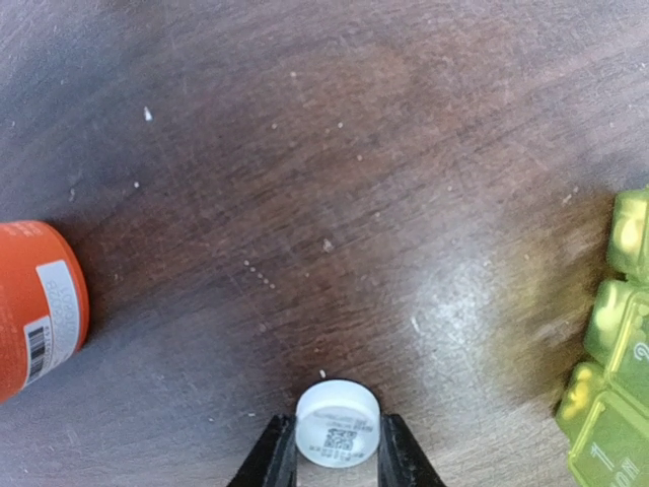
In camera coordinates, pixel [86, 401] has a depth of 10 cm.
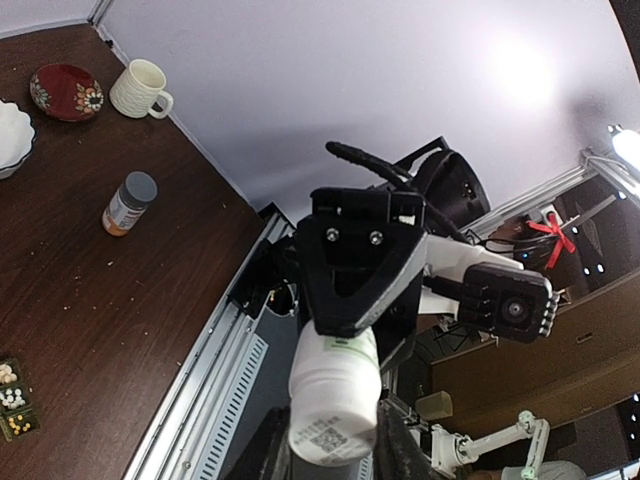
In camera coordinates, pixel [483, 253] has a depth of 18 cm.
